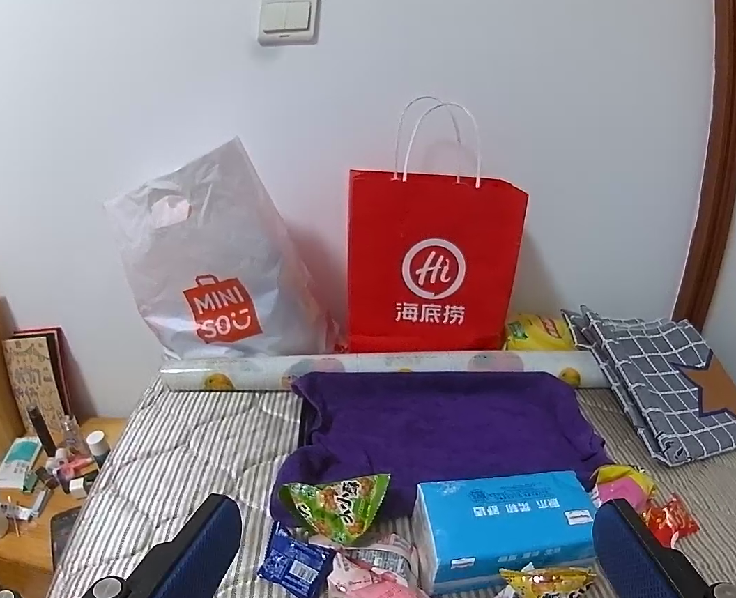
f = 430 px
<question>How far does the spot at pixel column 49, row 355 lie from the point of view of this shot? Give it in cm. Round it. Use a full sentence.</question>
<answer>The estimated depth of the spot at pixel column 49, row 355 from the camera is 67 cm.</answer>
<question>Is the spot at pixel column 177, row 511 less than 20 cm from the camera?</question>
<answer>no</answer>
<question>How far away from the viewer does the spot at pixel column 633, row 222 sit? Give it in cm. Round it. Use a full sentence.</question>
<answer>The z-distance from the camera to the spot at pixel column 633, row 222 is 68 cm.</answer>
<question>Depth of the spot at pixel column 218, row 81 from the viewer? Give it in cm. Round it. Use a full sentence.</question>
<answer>Measured from the camera, the spot at pixel column 218, row 81 is 58 cm away.</answer>
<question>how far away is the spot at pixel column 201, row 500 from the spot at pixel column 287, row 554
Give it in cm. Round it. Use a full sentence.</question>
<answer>In the real scene, the spot at pixel column 287, row 554 and the spot at pixel column 201, row 500 are separated by 13 cm, point to point.</answer>
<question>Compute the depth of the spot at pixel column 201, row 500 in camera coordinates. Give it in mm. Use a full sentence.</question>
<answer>Relative to the camera, the spot at pixel column 201, row 500 sits at a depth of 374 mm.</answer>
